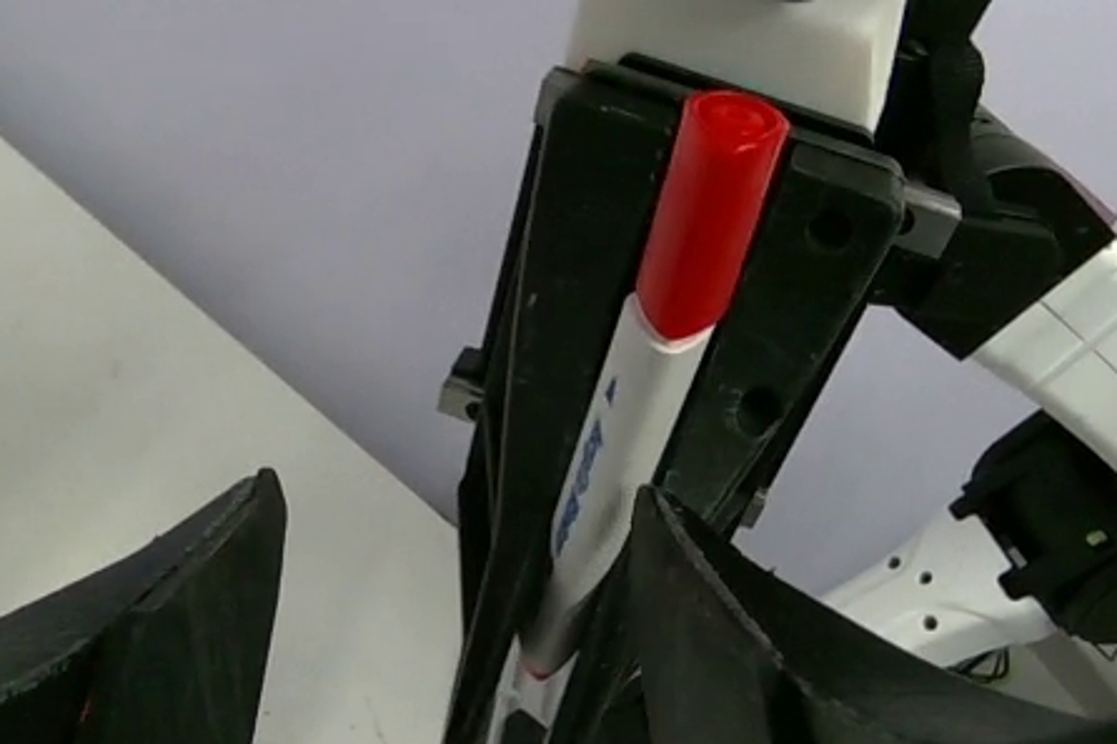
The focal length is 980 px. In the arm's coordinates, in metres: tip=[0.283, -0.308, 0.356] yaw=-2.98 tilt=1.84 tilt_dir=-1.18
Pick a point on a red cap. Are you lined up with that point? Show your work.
Red cap: at (732, 141)
Spot straight below the gripper: (458, 503)
Gap right in the image ≈ -0.013 m (measured parallel to the ground, though from here the point appears right of the landing spot)
Gap up in the image ≈ -0.009 m (measured parallel to the ground, though from here the point appears above the landing spot)
Image right, in the arm's axes = (cos(yaw), sin(yaw)) = (cos(-2.98), sin(-2.98)) = (-0.987, -0.161)
Image up, in the arm's axes = (-sin(yaw), cos(yaw)) = (0.161, -0.987)
Move = gap right × image right + gap up × image up = -0.013 × (-0.987, -0.161) + (-0.009) × (0.161, -0.987) = (0.011, 0.011) m
New position = tip + move = (0.283, -0.308) + (0.011, 0.011) = (0.294, -0.297) m
Distance to move = √(0.011² + 0.011²) = 0.016 m
Lined up (within 0.02 m)? 0.016 < 0.02, so yes
